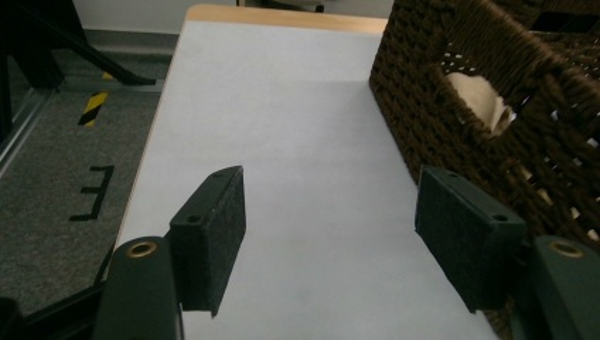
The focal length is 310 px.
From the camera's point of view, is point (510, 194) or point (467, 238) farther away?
Point (510, 194)
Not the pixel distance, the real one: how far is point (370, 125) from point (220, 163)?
Approx. 5.5 inches
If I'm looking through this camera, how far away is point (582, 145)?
Approx. 5.0 inches
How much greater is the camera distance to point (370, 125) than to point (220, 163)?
Approx. 2.0 inches
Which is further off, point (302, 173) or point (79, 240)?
Point (79, 240)
